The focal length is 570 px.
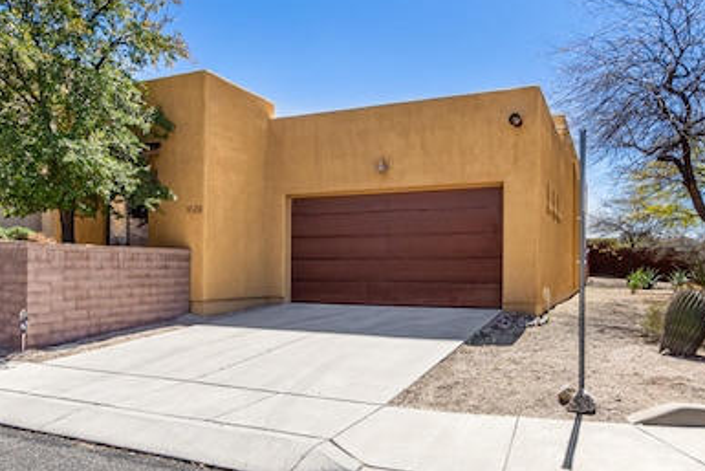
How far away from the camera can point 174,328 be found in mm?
10522

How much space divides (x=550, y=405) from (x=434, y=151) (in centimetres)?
772

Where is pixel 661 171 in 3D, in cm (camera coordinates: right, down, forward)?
(959, -196, 1746)

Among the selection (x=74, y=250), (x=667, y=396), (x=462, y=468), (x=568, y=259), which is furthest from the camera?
(x=568, y=259)

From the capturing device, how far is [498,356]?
7665 millimetres

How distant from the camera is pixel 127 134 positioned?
11014 millimetres

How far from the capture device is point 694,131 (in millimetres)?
11524

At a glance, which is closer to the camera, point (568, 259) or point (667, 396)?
point (667, 396)

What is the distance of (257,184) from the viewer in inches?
536

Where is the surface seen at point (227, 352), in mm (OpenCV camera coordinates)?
(-1828, 1741, 8362)

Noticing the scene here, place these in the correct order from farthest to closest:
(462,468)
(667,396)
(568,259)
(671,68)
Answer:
(568,259)
(671,68)
(667,396)
(462,468)

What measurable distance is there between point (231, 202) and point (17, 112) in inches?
162

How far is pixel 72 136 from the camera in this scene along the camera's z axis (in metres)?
10.1

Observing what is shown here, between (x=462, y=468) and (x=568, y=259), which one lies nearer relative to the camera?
(x=462, y=468)

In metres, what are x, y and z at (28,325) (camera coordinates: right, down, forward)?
(-4.92, 1.39, 8.81)

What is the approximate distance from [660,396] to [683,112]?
838 cm

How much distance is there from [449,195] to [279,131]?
14.7 ft

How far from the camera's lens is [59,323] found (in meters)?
9.31

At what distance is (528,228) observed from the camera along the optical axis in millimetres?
11245

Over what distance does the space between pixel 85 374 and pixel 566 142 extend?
15862 millimetres

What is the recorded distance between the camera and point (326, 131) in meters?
13.4

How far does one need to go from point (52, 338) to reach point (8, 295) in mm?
913

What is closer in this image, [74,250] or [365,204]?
[74,250]
